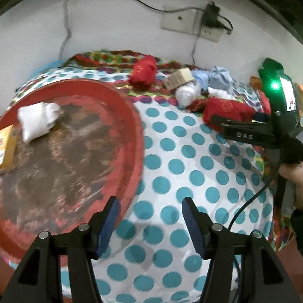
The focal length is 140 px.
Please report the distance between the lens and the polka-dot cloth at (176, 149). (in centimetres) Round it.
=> 22 centimetres
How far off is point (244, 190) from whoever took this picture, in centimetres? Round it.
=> 19 centimetres
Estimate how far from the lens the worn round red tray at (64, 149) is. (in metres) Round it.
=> 0.19 metres
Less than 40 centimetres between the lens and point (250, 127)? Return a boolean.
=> true
